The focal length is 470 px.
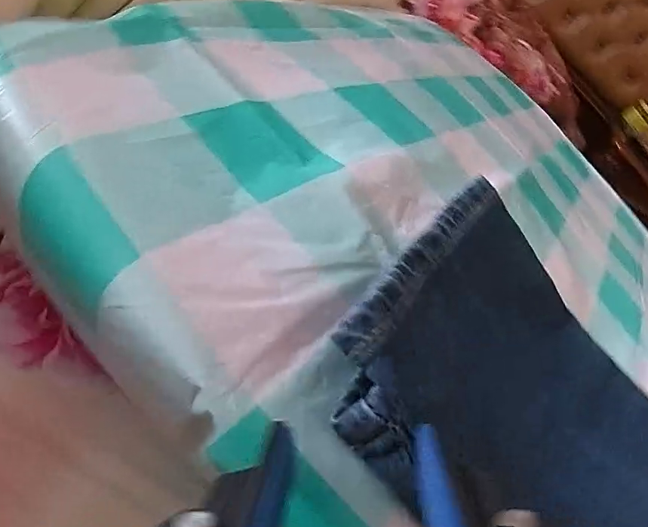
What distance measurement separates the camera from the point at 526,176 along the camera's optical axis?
0.35m

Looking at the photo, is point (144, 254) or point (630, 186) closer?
point (144, 254)

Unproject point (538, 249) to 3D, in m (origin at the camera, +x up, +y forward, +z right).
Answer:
(0.012, 0.290, 0.144)

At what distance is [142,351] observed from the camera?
127mm

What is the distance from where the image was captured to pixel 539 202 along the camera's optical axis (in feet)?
1.11

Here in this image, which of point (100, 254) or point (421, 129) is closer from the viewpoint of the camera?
point (100, 254)

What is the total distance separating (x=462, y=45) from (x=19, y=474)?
599 mm

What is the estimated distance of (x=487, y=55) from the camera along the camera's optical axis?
67.3 centimetres

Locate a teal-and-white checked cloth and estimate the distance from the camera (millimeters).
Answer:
(210,164), 175 millimeters

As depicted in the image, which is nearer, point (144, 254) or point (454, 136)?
point (144, 254)

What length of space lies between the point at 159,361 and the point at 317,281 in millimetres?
64

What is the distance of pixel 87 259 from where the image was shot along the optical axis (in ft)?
0.43

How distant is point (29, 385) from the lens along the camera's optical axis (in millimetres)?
200

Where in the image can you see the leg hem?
(406, 269)

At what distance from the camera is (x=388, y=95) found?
29.6 centimetres

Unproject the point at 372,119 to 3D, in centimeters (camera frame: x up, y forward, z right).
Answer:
(8.5, 26.4, 2.7)

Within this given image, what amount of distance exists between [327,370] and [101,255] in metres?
0.08

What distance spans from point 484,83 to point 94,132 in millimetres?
421

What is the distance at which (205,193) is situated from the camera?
0.16 m
